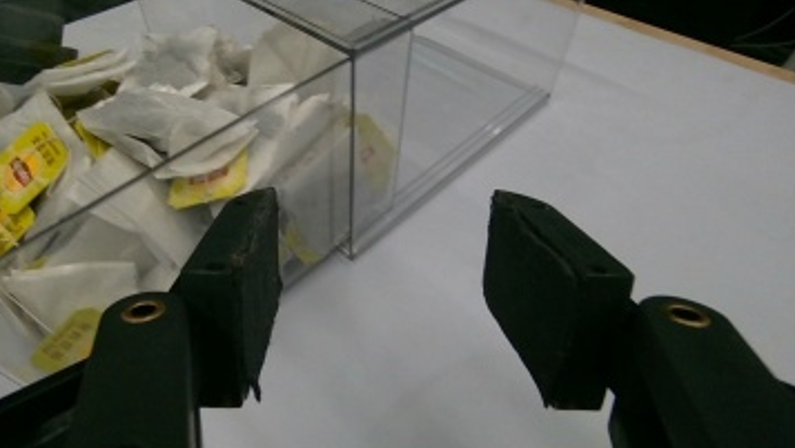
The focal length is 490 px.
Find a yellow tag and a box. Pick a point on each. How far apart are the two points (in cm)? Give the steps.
Yellow tag: at (205, 188), depth ≈ 16.5 cm
Box: at (201, 72), depth ≈ 20.5 cm
Difference across the image ≈ 5.3 cm
Depth difference = 20.5 - 16.5 = 4.0 cm
Total distance = sqrt(difference across the image^2 + depth difference^2) = sqrt(5.3^2 + 4.0^2) = 6.6 cm
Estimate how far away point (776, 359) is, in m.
0.198
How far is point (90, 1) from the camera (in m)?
0.234
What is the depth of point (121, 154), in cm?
17.0
